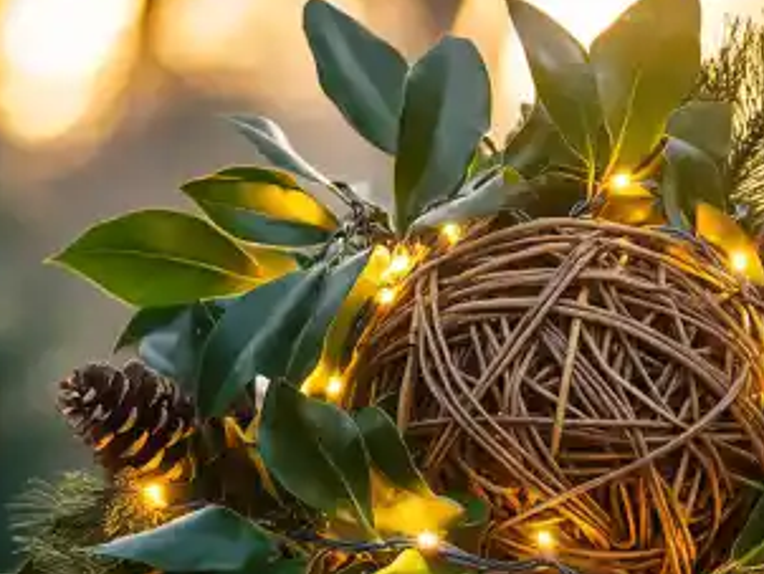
How long is the green leaf at (x=160, y=259) from one end to the other?
A. 0.12 m
B. 0.24 m
C. 0.50 m
=> A
What gripper opening do I need for the green leaf at (x=160, y=259)?
A. 0.04 m
B. 0.05 m
C. 0.08 m
=> B
Distance from the woven grapevine ball at (x=583, y=395) to the green leaf at (x=160, y=259)?
A. 0.42 m
B. 0.26 m
=> B
